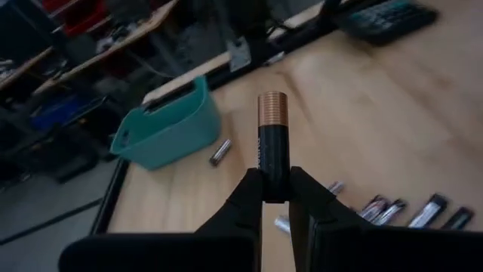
To put the teal bin @ <163, 132> where the black-and-copper battery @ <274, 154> is, should it go right or left in the photo? right
So the gripper opens to 30 mm. Is the black-and-copper battery too wide for it? Nope
Relative to the teal bin @ <163, 132>, is the black-and-copper battery farther from or closer to the camera? closer
